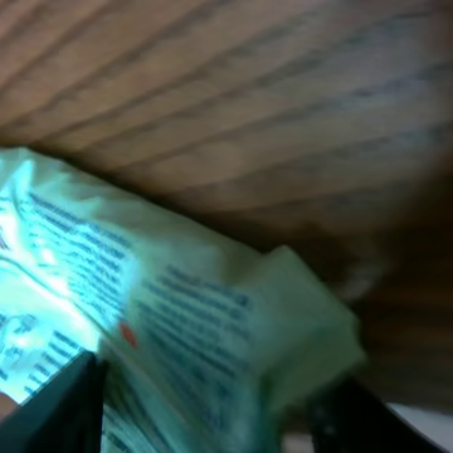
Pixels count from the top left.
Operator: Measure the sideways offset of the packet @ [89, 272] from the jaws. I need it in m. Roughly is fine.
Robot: 0.03 meters left.
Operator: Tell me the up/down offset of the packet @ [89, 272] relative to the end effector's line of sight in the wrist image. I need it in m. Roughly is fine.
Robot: 0.02 meters up.
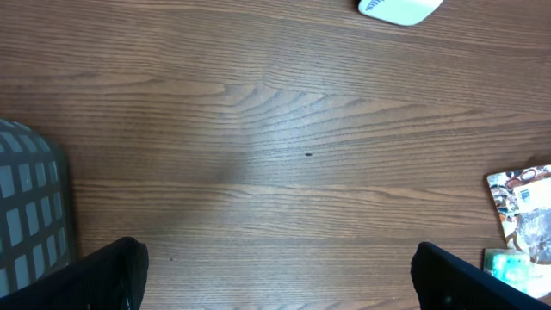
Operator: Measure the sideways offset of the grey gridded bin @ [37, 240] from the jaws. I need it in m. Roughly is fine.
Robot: 0.20 meters left.
